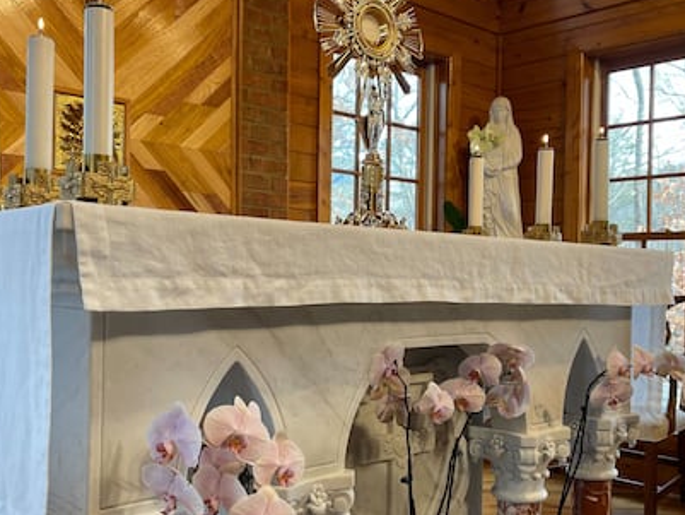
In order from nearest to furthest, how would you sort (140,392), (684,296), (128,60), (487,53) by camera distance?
1. (140,392)
2. (128,60)
3. (684,296)
4. (487,53)

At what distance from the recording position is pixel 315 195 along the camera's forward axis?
398 centimetres

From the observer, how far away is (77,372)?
41.5 inches

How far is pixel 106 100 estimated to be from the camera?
112cm

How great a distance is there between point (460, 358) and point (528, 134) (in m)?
3.21

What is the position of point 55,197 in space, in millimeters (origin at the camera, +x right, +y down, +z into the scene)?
(-465, -97, 1289)

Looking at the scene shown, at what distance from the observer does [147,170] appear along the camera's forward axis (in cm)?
312

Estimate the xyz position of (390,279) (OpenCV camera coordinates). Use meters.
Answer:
(0.08, 0.04, 1.36)

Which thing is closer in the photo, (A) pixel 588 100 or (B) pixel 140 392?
(B) pixel 140 392

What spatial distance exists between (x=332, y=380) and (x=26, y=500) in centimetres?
52

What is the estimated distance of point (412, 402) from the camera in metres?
1.67

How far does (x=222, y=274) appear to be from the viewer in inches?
44.1

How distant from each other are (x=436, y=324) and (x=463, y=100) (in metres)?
3.40

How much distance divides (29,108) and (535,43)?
13.5 ft

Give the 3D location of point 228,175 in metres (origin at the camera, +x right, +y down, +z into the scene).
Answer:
(-0.48, -0.34, 3.36)

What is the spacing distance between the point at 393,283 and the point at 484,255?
0.85 ft

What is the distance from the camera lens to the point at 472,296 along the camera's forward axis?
4.94 ft

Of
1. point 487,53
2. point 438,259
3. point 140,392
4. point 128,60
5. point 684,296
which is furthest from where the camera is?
point 487,53

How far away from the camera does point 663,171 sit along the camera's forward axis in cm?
433

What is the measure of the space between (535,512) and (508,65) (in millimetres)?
3706

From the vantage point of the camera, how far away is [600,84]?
4.61 meters

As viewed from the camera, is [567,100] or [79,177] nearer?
[79,177]

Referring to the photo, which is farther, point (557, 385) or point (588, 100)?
point (588, 100)
